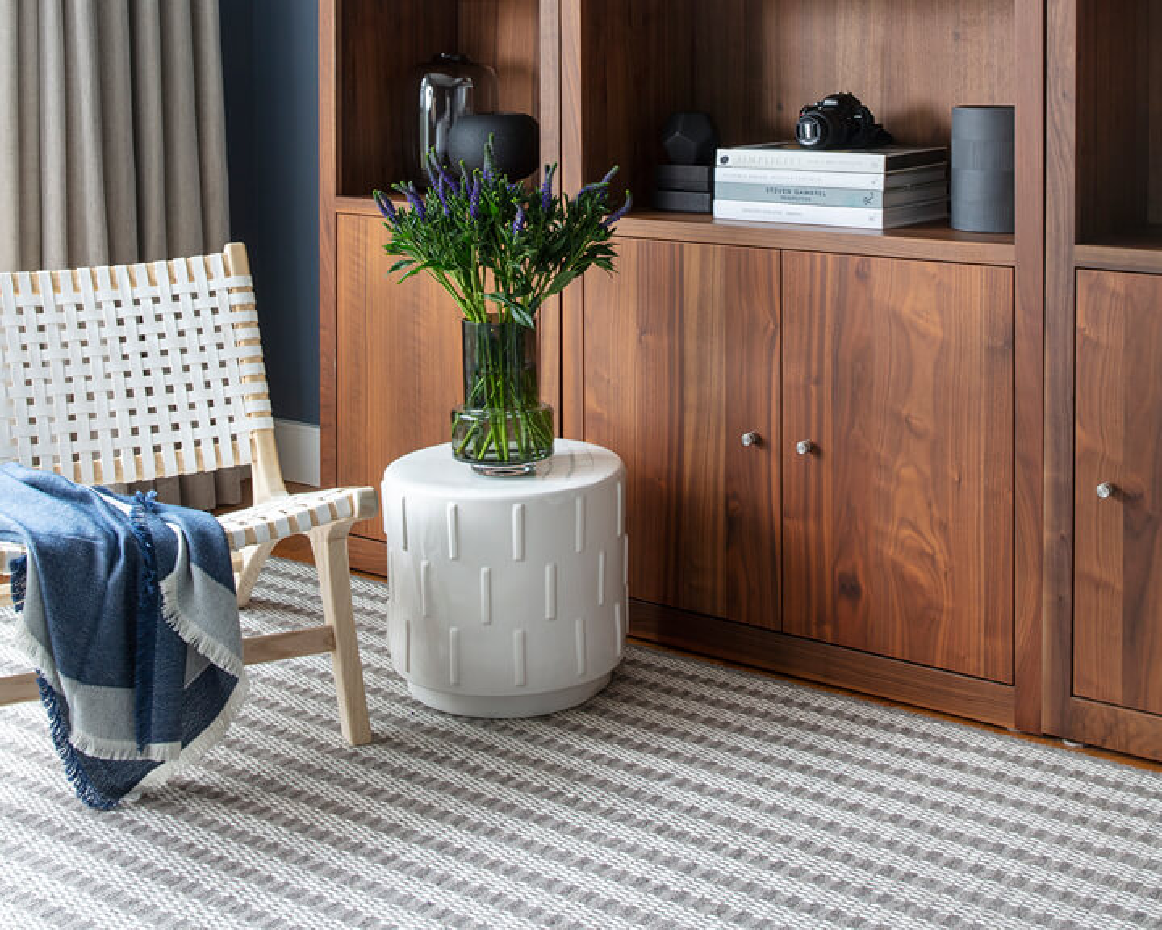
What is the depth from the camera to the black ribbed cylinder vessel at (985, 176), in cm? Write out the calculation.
Edge pixels: (982, 104), (981, 233)
True size across the line of sight ≈ 18.9 cm
Size in the image = √((982 − 981)² + (233 − 104)²) = 129 px
Focal length ≈ 1570 px
Distance = focal length × true size / size in the image = 1570 × 18.9 / 129 = 230.0 cm
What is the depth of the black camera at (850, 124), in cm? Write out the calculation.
Edge pixels: (795, 135), (891, 135)
True size across the line of sight ≈ 15.3 cm
Size in the image = 891 − 795 = 96 px
Distance = focal length × true size / size in the image = 1570 × 15.3 / 96 = 250.2 cm
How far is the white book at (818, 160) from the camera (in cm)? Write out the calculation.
Edge pixels: (716, 157), (947, 160)
True size across the line of sight ≈ 36.3 cm
Size in the image = √((947 − 716)² + (160 − 157)²) = 231 px
Distance = focal length × true size / size in the image = 1570 × 36.3 / 231 = 246.7 cm
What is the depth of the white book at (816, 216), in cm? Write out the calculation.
Edge pixels: (713, 215), (947, 216)
True size across the line of sight ≈ 36.7 cm
Size in the image = √((947 − 713)² + (216 − 215)²) = 234 px
Distance = focal length × true size / size in the image = 1570 × 36.7 / 234 = 246.2 cm
